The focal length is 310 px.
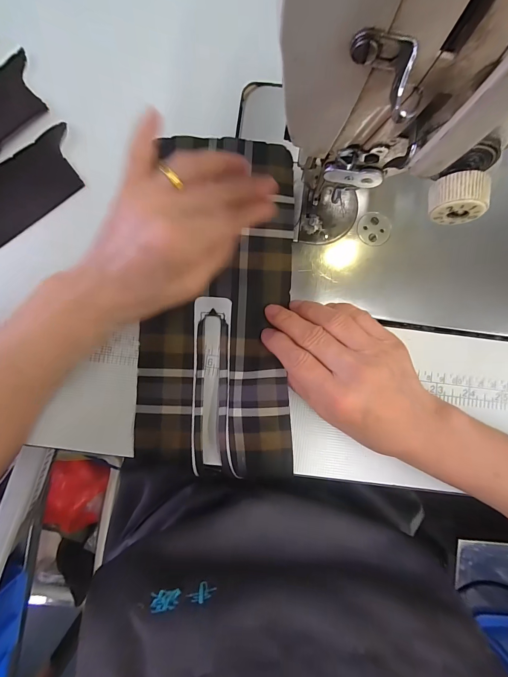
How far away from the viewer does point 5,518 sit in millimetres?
322

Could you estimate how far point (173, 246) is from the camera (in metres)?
0.164

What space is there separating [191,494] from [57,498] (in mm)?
551

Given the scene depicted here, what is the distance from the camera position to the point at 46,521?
0.707 metres

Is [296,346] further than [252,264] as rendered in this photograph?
No

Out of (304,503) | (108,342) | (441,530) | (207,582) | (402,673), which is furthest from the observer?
(441,530)

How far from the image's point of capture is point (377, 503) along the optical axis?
35.9cm

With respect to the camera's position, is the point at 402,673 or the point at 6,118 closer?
the point at 402,673

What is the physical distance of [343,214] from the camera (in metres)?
0.243

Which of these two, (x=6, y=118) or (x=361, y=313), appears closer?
(x=361, y=313)

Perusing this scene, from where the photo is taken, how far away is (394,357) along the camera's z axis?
0.190 m

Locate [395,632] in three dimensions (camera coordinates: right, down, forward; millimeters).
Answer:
(79, 165, 172)

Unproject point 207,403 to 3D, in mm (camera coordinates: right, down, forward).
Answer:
(-35, 48, 230)

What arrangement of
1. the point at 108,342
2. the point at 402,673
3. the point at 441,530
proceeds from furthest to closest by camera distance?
the point at 441,530 > the point at 108,342 > the point at 402,673

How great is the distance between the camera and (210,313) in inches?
9.25

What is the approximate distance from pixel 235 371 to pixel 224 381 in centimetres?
1.1

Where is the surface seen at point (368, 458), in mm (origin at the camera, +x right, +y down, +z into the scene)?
(86, 91, 232)

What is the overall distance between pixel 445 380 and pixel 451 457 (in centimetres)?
6.6

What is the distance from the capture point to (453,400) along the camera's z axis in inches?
9.31

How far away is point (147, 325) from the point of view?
0.235m

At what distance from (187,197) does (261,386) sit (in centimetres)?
13.1

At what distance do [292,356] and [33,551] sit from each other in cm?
53.8

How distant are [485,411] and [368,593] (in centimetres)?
15.4
